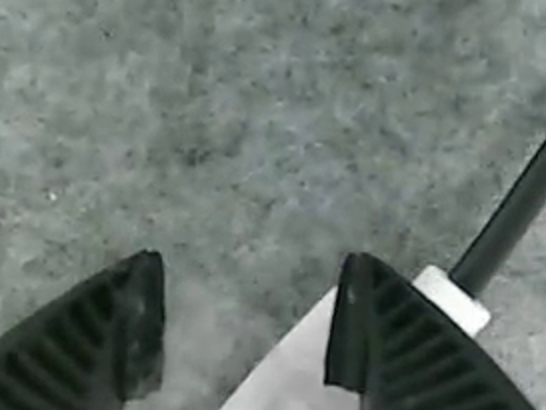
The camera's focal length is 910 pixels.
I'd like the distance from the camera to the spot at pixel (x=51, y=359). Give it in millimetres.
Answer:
105 mm
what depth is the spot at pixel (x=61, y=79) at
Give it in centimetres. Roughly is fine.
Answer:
14 cm
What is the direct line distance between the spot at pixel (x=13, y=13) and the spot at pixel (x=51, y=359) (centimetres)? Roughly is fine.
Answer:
5 cm
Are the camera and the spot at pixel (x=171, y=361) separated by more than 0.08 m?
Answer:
Yes
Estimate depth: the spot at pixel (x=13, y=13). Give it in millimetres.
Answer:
131 mm
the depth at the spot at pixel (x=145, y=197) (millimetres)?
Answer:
143 mm
